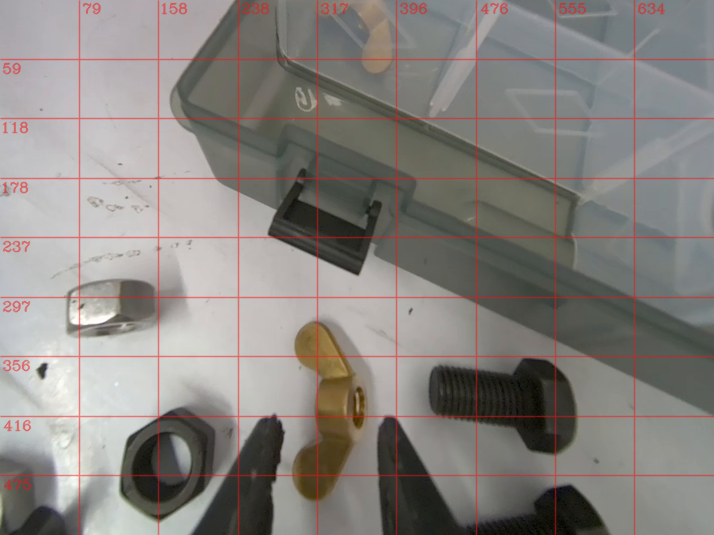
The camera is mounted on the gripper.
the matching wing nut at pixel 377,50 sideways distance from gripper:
right by 2.2 cm
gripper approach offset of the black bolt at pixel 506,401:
1.7 cm
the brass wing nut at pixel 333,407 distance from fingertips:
1.5 cm
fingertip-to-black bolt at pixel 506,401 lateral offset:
right by 5.9 cm
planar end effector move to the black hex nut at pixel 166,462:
left by 4.8 cm; down by 2.3 cm
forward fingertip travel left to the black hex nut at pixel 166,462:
0.9 cm
